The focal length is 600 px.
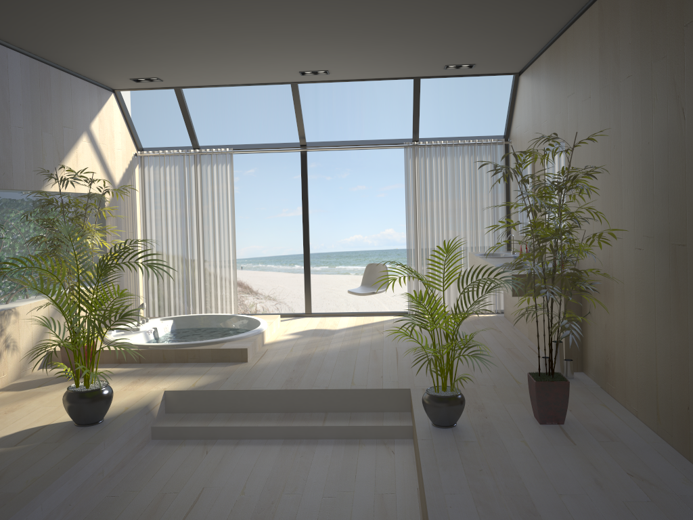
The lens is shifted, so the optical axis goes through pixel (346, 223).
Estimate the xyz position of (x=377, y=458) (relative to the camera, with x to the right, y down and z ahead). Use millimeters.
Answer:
(195, 1485, 3793)

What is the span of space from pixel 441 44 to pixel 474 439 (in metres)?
3.41

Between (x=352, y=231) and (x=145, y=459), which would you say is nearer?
(x=145, y=459)

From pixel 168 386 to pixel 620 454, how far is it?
3165mm

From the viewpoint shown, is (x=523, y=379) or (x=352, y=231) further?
(x=352, y=231)

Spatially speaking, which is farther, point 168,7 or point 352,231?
point 352,231

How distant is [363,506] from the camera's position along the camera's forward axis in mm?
3194

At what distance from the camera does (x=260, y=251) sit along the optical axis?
1740cm

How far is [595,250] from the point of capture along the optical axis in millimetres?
4310

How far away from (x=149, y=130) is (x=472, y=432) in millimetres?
14401

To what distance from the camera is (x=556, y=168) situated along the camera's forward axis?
17.2 feet

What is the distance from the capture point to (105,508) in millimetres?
3242

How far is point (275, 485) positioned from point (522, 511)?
1495 mm

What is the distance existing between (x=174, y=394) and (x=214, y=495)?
4.15 ft

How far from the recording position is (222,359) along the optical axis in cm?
528

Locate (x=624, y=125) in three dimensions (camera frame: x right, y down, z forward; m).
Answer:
(1.74, -0.61, 3.73)

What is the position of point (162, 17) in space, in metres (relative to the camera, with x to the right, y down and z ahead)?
(-1.34, -1.51, 4.37)

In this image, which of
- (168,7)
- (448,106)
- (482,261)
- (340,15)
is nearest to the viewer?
(168,7)

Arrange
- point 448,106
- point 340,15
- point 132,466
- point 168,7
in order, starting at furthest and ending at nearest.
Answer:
point 448,106 > point 340,15 > point 168,7 > point 132,466

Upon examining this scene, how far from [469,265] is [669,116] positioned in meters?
4.06

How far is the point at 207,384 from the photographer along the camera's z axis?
4606mm

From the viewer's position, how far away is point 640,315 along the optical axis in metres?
3.58

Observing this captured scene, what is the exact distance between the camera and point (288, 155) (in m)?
17.5
